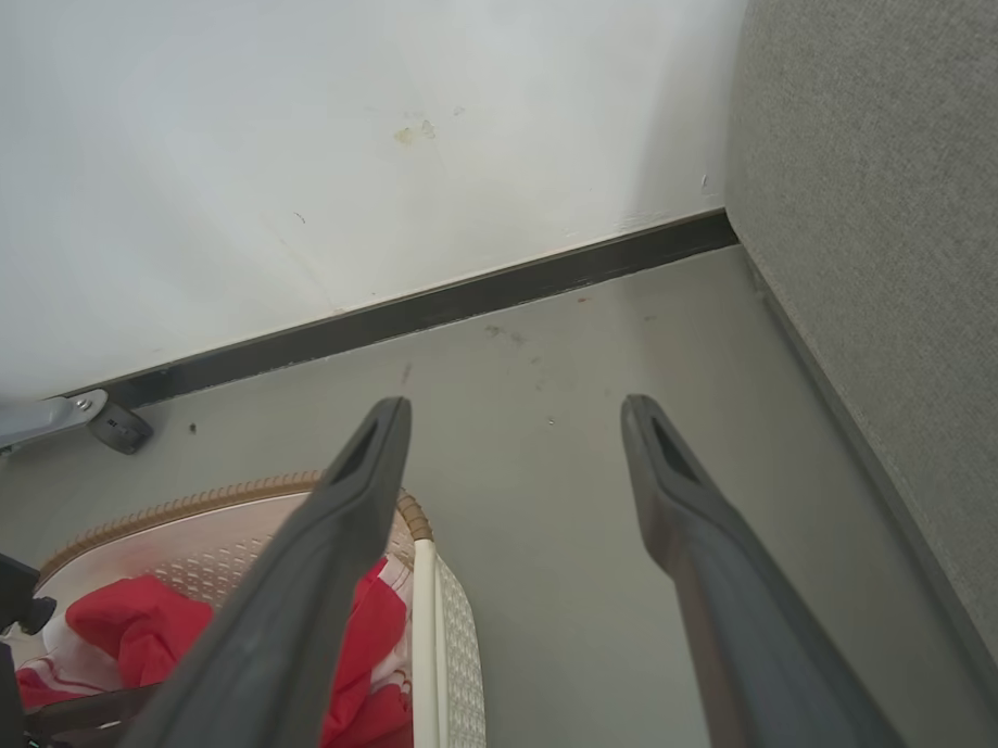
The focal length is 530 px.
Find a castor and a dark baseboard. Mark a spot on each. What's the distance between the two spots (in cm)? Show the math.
Castor: pixel (121, 428), depth ≈ 59.5 cm
Dark baseboard: pixel (449, 302), depth ≈ 59.0 cm
Offset across the image ≈ 40.0 cm
Depth offset = 59.5 - 59.0 = 0.5 cm
Distance = sqrt(offset across the image^2 + depth offset^2) = sqrt(40.0^2 + 0.5^2) = 40.0 cm
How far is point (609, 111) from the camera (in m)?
0.446
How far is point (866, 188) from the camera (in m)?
0.247
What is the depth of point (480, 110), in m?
0.436
